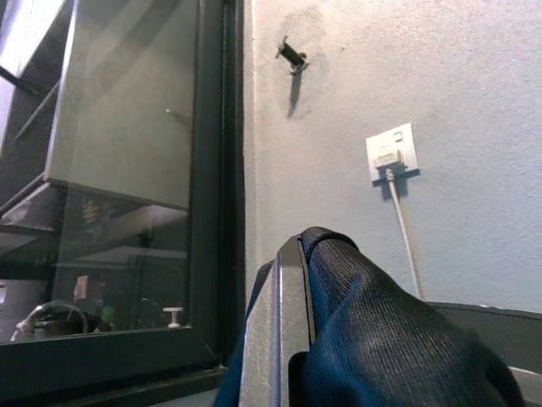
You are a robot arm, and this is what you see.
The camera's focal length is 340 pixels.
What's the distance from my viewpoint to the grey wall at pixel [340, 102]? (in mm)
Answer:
634
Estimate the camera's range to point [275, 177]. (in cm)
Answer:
71.7
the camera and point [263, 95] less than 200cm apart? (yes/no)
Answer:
Yes.
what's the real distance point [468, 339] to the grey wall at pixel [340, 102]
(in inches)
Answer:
24.3
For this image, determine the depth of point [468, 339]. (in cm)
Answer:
5.9
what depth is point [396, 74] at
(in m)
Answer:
0.562
